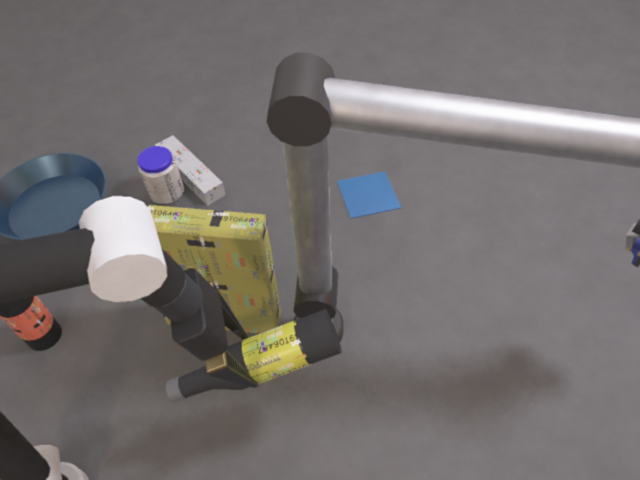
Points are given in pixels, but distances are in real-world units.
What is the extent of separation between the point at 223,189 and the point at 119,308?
320 mm

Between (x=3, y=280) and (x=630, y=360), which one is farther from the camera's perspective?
(x=630, y=360)

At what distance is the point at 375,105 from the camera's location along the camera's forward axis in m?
0.551

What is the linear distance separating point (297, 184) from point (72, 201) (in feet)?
2.385

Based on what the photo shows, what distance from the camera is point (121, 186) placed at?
1200mm

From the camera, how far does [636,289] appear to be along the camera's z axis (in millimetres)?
1005

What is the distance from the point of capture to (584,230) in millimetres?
1091

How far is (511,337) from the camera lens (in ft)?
3.129

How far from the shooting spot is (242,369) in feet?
2.144

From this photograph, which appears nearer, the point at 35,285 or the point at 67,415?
the point at 35,285

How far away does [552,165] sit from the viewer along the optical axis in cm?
120.3

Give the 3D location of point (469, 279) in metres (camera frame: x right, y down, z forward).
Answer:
(0.278, 0.073, 1.029)

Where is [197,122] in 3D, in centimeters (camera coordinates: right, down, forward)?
(-29.3, -28.1, 132.3)

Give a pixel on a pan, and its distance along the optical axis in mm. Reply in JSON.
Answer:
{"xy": [49, 195], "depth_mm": 1184}

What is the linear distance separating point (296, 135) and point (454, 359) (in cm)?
53.9

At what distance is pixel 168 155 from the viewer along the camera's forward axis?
1.104 m

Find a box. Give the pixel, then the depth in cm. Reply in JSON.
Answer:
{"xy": [194, 172], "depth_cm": 116.5}

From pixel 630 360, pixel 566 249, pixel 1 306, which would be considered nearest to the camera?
pixel 1 306

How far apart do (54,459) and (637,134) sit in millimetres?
814
